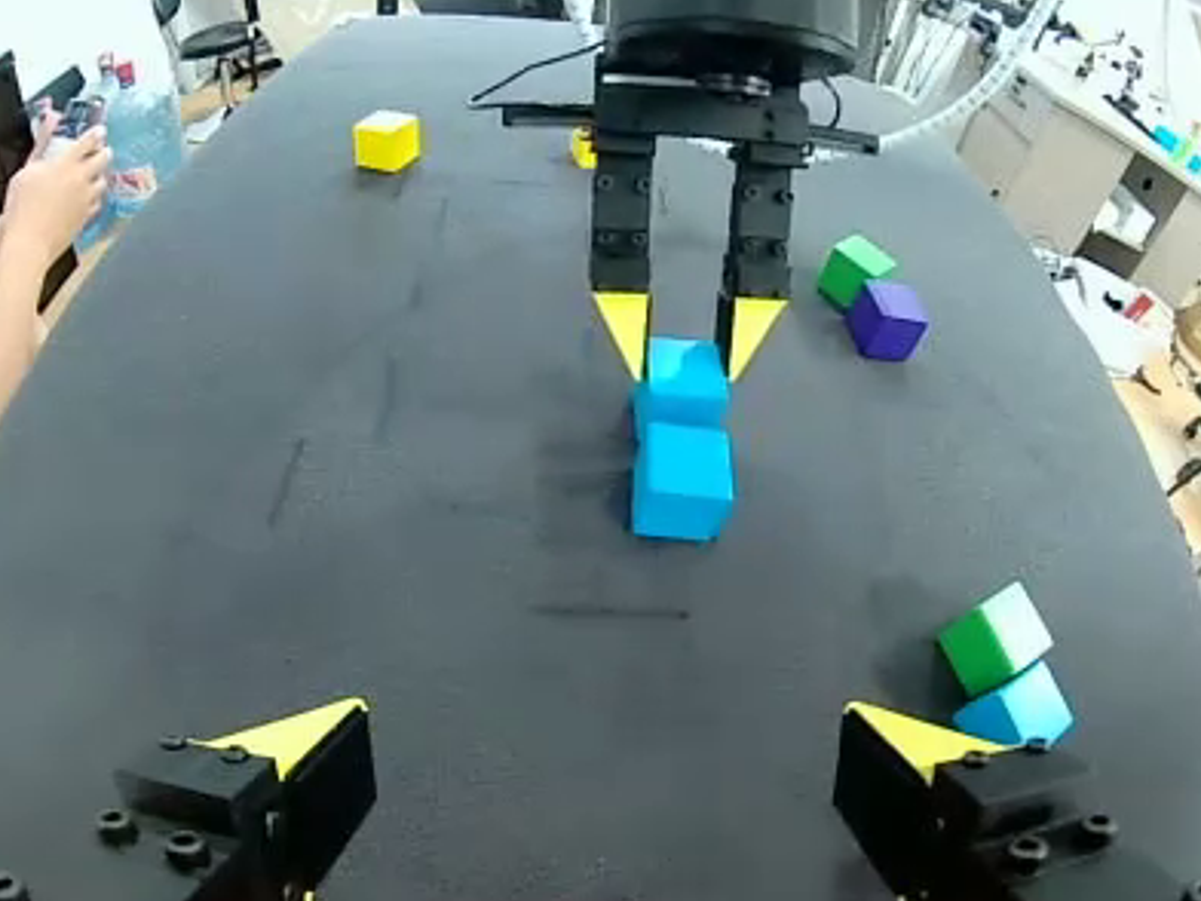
Query: Camera-to-purple cube at <890, 317> range?
Result: 29.4 centimeters
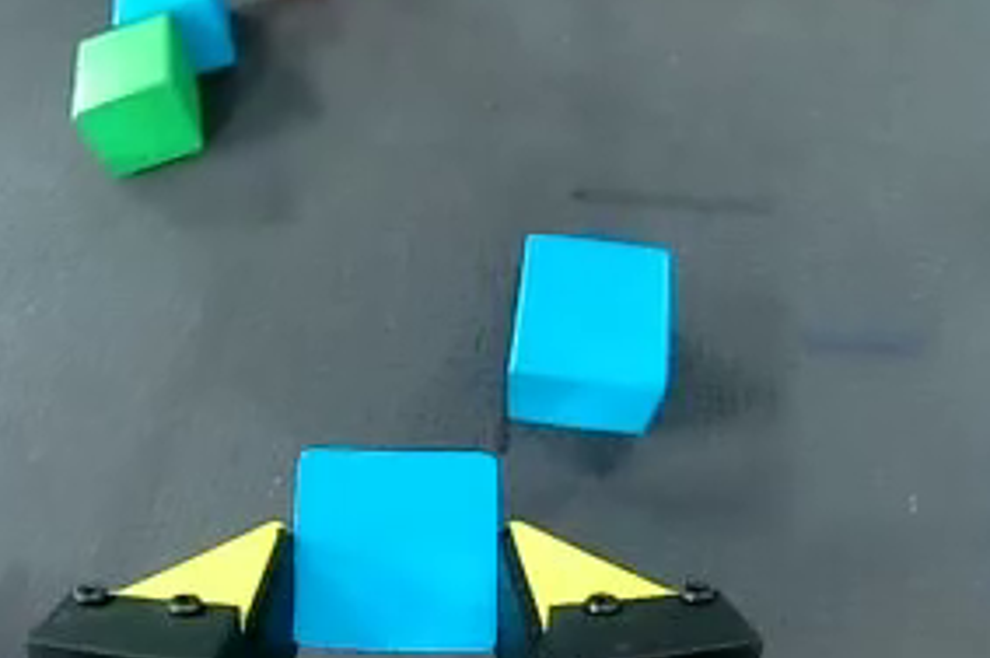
Query: Camera-to-blue cube at <589, 358> range?
Result: 13.2 centimeters
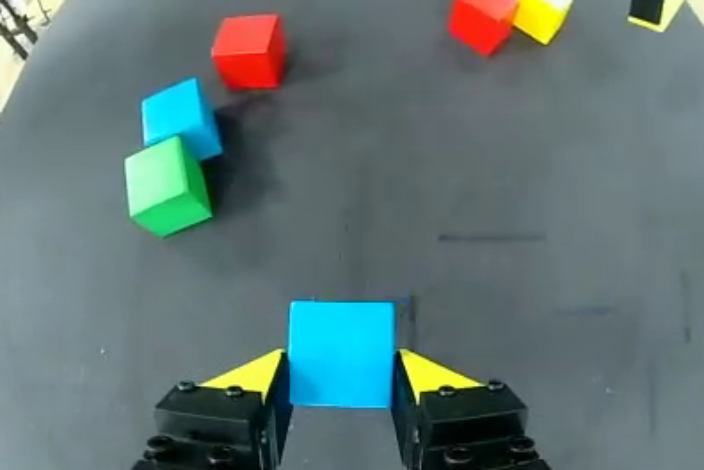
Query: Camera-to-red cube at <249, 40> range?
Result: 16.9 centimeters
